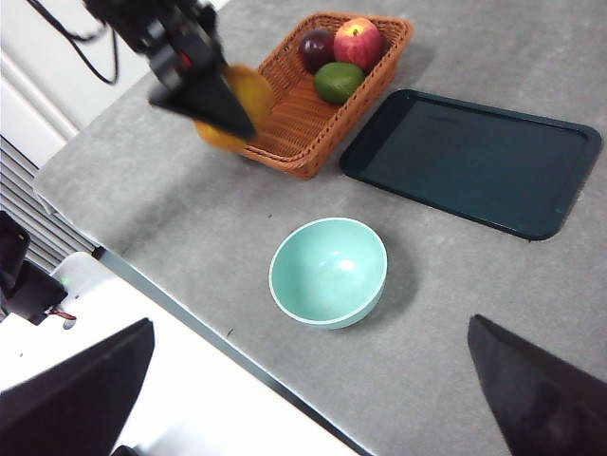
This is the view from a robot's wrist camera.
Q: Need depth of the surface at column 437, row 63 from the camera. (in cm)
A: 63.0 cm
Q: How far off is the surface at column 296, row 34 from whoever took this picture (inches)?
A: 26.2 in
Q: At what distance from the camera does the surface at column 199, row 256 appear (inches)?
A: 21.7 in
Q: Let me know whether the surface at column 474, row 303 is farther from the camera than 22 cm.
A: Yes
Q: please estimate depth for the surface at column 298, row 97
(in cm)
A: 66.5 cm
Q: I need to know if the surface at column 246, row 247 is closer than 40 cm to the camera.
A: No
